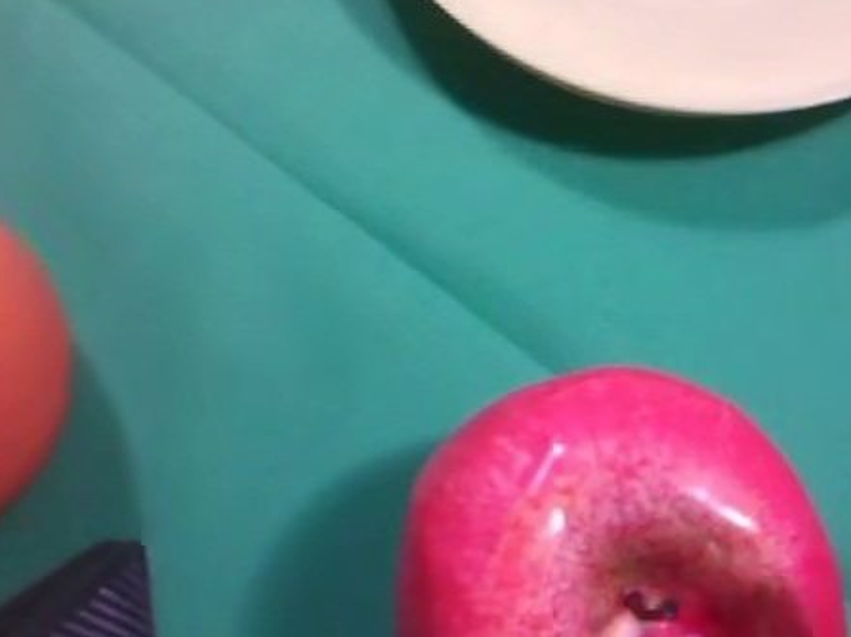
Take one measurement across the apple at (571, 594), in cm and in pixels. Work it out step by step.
Real size ≈ 6.7 cm
Opposite edges: (397, 594), (842, 594)
Size in the image = 842 - 397 = 445 px
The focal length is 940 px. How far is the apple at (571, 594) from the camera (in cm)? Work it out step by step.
Distance from the camera = focal length × real size / size in the image = 940 × 6.7 / 445 = 14.2 cm
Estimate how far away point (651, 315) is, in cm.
21.7
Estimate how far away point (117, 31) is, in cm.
22.8
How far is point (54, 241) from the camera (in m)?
0.22
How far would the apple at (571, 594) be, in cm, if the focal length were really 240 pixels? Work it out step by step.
Distance from the camera = focal length × real size / size in the image = 240 × 6.7 / 445 = 3.6 cm
